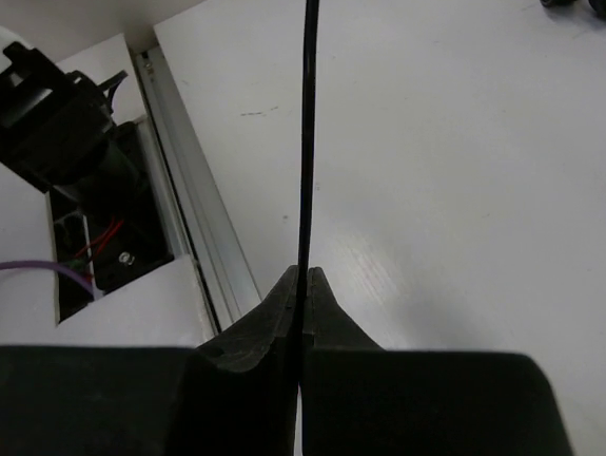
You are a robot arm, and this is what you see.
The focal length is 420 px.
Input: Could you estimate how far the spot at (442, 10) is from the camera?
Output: Around 449 mm.
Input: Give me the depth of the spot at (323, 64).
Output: Around 450 mm.
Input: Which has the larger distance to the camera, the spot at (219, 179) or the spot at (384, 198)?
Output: The spot at (219, 179).
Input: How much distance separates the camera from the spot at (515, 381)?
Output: Around 31 mm.
